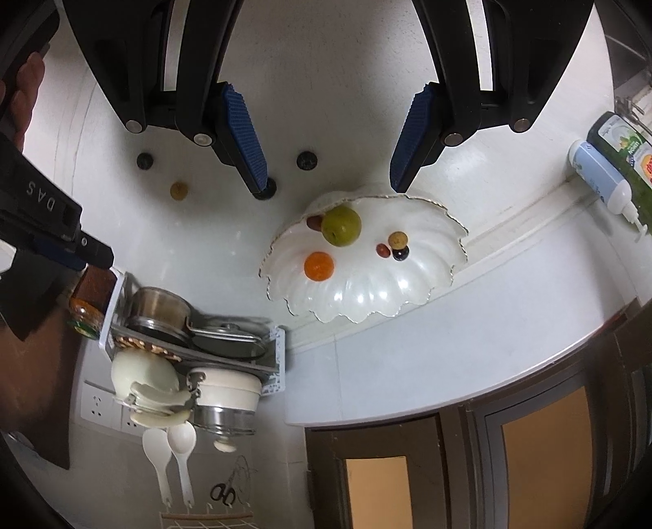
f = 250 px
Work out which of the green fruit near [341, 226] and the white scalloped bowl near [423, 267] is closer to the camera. the green fruit
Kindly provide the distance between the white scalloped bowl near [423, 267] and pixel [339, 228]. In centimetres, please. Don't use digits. eighteen centimetres
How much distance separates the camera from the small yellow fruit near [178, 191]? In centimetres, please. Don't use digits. twenty-six centimetres
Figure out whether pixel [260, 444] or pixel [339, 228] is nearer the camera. pixel [339, 228]
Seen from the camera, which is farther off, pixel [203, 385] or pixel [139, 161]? pixel [203, 385]
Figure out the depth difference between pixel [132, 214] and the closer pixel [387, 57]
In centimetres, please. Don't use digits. eleven centimetres
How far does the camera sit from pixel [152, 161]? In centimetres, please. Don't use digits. twenty-three centimetres
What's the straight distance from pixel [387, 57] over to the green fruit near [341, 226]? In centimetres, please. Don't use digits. nineteen centimetres
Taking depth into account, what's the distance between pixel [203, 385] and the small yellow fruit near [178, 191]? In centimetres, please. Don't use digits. thirty-eight centimetres
